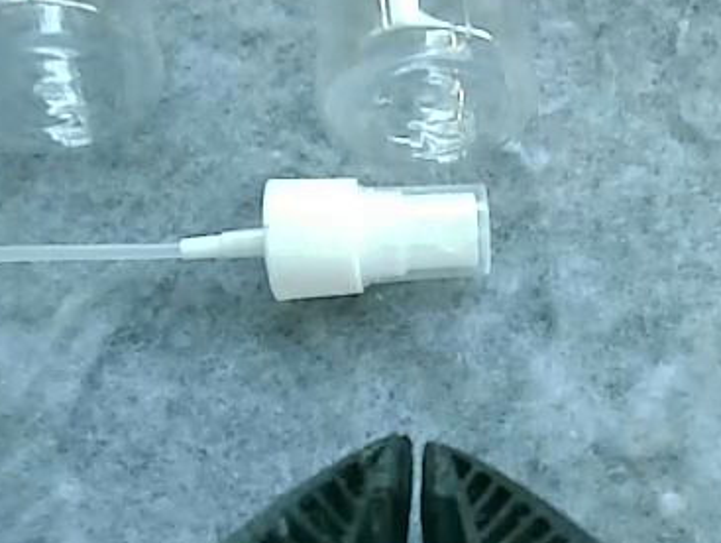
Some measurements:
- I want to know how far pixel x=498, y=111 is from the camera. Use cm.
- 17.1 centimetres
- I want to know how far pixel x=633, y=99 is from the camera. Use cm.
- 18.7 centimetres
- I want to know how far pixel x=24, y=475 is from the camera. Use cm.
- 16.6 centimetres
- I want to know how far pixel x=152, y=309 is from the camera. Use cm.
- 17.8 centimetres
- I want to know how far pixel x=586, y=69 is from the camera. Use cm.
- 19.2 centimetres
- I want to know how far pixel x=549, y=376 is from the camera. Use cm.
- 16.1 centimetres
